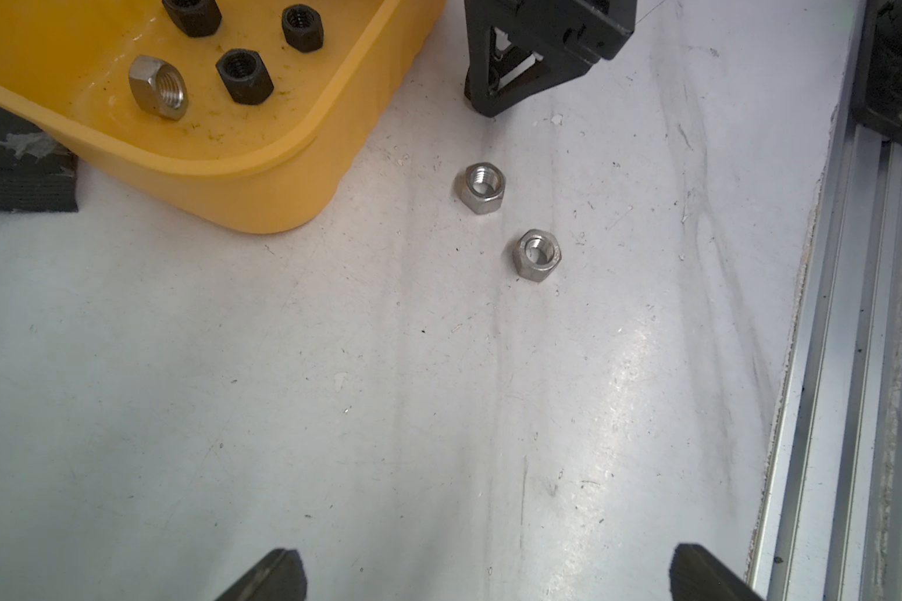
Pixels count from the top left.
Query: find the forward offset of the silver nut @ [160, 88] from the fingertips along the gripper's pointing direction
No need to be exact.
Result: 17cm
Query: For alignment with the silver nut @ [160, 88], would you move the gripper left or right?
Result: left
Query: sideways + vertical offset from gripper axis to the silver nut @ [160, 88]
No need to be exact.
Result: 16cm to the left; 10cm up
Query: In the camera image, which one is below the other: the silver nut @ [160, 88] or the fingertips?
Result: the fingertips
